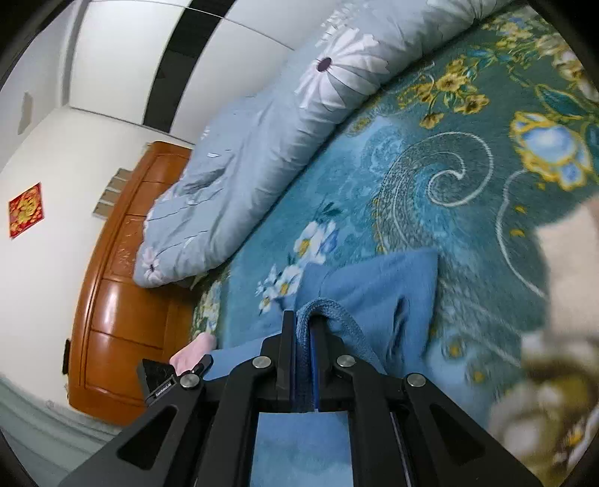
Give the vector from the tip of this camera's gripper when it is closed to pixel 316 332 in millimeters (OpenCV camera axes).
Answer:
(7, -3, -30)

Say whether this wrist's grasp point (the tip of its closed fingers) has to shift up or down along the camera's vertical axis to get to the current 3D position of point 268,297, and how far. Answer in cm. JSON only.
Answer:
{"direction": "down", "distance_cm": 3.4}

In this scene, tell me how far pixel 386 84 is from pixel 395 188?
0.20m

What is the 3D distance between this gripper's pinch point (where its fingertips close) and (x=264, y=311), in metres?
0.29

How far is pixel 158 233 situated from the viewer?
799 millimetres

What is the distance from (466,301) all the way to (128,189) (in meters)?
1.54

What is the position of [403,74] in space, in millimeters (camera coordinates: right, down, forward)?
(154, -269, 231)

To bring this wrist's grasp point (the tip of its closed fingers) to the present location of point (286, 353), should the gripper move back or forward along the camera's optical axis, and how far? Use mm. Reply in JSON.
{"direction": "back", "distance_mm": 45}

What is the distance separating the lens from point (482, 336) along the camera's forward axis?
0.11m

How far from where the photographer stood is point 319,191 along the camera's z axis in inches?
13.78

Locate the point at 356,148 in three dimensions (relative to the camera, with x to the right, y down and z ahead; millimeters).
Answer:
(82, -155, 292)

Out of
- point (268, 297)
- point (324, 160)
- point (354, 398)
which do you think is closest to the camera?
point (354, 398)

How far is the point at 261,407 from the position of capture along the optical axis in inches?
2.56

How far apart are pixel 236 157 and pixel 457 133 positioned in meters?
0.62

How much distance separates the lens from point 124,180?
1.16 meters

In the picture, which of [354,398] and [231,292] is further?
[231,292]

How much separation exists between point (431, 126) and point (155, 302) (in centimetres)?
114.7

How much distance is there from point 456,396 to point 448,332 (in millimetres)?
50

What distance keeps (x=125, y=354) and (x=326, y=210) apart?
102.9 centimetres

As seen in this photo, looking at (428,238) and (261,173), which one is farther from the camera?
(261,173)

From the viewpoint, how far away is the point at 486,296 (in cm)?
11.8

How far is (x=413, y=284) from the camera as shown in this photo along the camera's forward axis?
0.485 ft

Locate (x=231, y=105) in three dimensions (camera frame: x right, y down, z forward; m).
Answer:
(-0.407, -0.916, 1.119)

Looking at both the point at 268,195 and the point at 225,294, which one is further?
the point at 225,294

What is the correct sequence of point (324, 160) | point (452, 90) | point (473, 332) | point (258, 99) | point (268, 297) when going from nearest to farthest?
1. point (473, 332)
2. point (452, 90)
3. point (324, 160)
4. point (268, 297)
5. point (258, 99)

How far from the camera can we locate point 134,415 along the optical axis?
24.75 inches

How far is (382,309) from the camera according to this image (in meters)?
0.16
